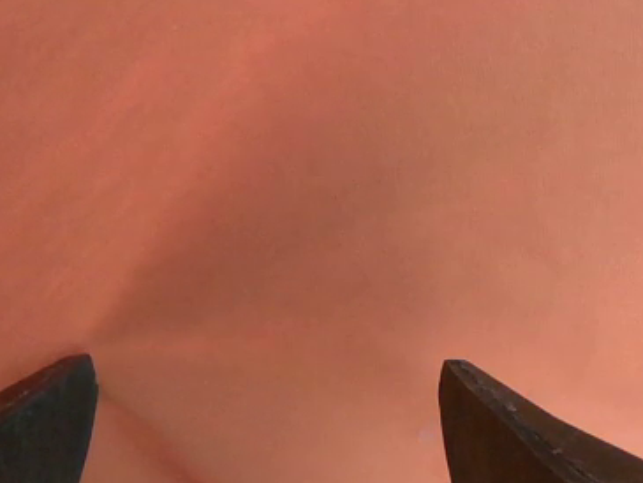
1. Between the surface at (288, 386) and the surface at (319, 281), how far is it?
about 2.7 centimeters
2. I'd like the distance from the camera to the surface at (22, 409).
about 10.6 centimeters
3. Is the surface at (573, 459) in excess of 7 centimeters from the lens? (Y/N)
Y
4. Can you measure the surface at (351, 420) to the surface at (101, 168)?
about 8.4 centimeters
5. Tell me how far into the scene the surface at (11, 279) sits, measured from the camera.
about 13.5 centimeters
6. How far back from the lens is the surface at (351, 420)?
about 16.9 centimeters
